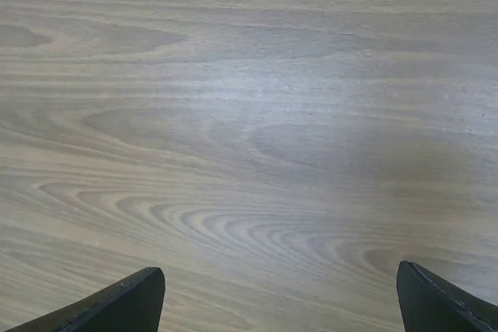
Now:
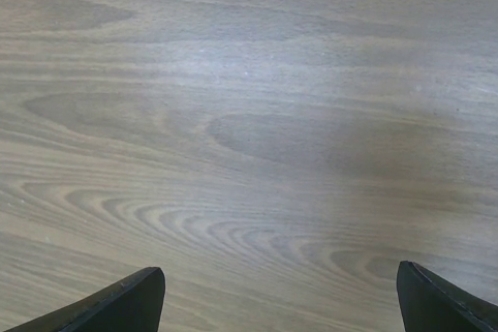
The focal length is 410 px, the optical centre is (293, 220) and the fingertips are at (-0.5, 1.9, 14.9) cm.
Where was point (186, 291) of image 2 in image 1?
[226, 291]
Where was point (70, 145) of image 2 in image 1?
[123, 156]
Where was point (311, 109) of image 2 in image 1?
[346, 118]
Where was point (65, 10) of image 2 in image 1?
[124, 36]
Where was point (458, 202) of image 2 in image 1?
[486, 201]
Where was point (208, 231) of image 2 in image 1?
[248, 233]
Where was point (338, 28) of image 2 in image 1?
[371, 45]
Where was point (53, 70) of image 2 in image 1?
[110, 89]
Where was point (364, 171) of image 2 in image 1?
[395, 174]
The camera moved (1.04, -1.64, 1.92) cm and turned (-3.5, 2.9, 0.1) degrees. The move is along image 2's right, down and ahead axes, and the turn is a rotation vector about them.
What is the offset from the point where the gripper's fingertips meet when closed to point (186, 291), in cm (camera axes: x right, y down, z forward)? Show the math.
In image 1: (226, 291)
Lens distortion: small
Corrected for the turn = (226, 291) rotated by (3.5, -2.9, -0.1) degrees = (205, 266)
Parallax in y = 266 − 291 = -25 px
Pixels from centre = 266 − 220 = 46 px
Depth = (focal length × move down − pixels from centre × move ahead) ÷ parallax = (410 × (-1.64) − 46 × 1.92) ÷ (-25) = (-672.4 − 88.32) ÷ (-25) = -760.72 ÷ (-25) = 30.4 cm
Right of the camera = (x − centre x) × depth ÷ focal length = (186 − 293) × 30.4 ÷ 410 = -7.9 cm
Down from the camera = (y − centre y) × depth ÷ focal length = (291 − 220) × 30.4 ÷ 410 = 5.3 cm
From the fingertips = (right, down, depth) − fingertips = (-7.9, 5.3, 30.4) − (-0.5, 1.9, 14.9) = (-7.4, 3.4, 15.5) cm
Between the fingers? no
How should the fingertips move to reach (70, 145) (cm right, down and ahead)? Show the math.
In image 1: (123, 156)
Lens distortion: small
Corrected for the turn = (123, 156) rotated by (3.5, -2.9, -0.1) degrees = (96, 129)
Parallax in x = 96 − 70 = 26 px
Pixels from centre = 96 − 293 = -197 px
Depth = (focal length × move right − pixels from centre × move ahead) ÷ parallax = (410 × 1.04 − (-197) × 1.92) ÷ 26 = (426.4 − (-378.24)) ÷ 26 = 804.64 ÷ 26 = 30.9 cm
Right of the camera ≈ -17.0 cm
Down from the camera ≈ -5.7 cm
From the fingertips = (right, down, depth) − fingertips = (-17.0, -5.7, 30.9) − (-0.5, 1.9, 14.9) = (-16.5, -7.6, 16.0) cm
Between the fingers? no
